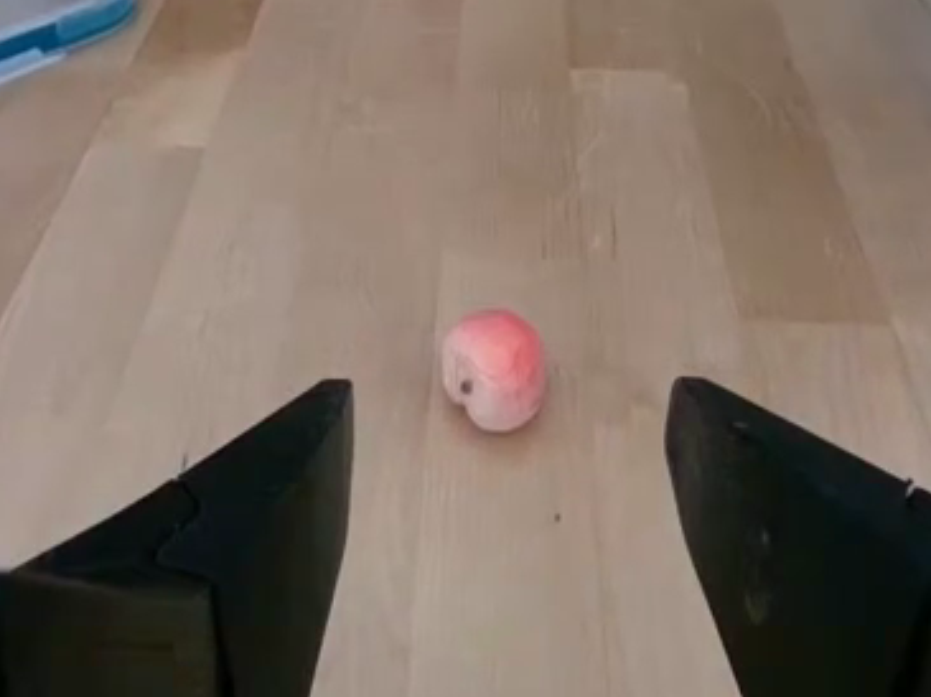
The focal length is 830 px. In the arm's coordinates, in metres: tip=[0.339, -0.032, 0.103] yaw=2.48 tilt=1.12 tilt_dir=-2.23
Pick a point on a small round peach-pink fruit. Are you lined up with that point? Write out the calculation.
Small round peach-pink fruit: at (494, 367)
Spot straight below the gripper: (469, 691)
Offset right in the image ≈ 0.008 m
Offset up in the image ≈ 0.074 m
Image right, in the arm's axes = (cos(yaw), sin(yaw)) = (cos(2.48), sin(2.48)) = (-0.789, 0.614)
Image up, in the arm's axes = (-sin(yaw), cos(yaw)) = (-0.614, -0.789)
Move = offset right · image right + offset up · image up = 0.008 · (-0.789, 0.614) + 0.074 · (-0.614, -0.789) = (-0.052, -0.053) m
New position = tip + move = (0.339, -0.032) + (-0.052, -0.053) = (0.287, -0.085) m
Distance to move = √((-0.052)² + (-0.053)²) = 0.074 m
Lined up (within 0.02 m)? 0.074 ≥ 0.02, so no
